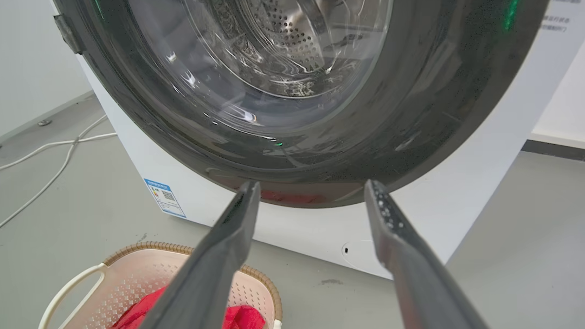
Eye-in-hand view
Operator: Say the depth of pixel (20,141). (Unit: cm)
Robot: 103.9 centimetres
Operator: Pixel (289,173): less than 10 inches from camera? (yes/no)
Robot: no
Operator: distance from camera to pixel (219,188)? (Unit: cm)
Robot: 51.7 centimetres
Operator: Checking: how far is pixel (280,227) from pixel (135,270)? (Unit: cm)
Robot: 26.4 centimetres
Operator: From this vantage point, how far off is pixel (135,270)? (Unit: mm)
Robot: 469 millimetres
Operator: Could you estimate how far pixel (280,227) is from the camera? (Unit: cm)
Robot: 52.6 centimetres
